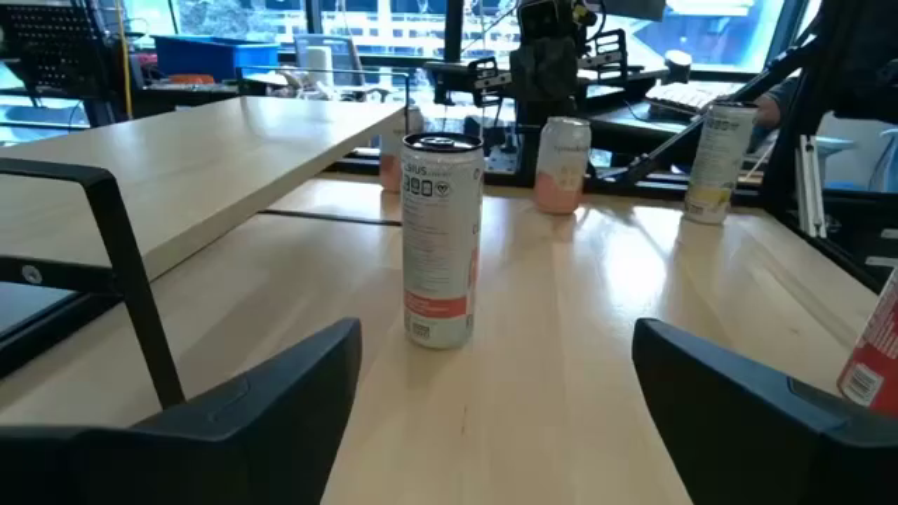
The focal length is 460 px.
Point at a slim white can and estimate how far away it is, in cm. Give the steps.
Pixel: (566, 138)
Edge pixels: (555, 212), (568, 119)
Size in pixels = sqrt((568 - 555)^2 + (212 - 119)^2) = 94 px
Real size: about 12.1 cm
Depth = focal length * real size / size in pixels = 460 * 12.1 / 94 = 59.2 cm
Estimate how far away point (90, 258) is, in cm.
15.8
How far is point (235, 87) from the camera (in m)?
2.164
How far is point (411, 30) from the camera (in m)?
3.009
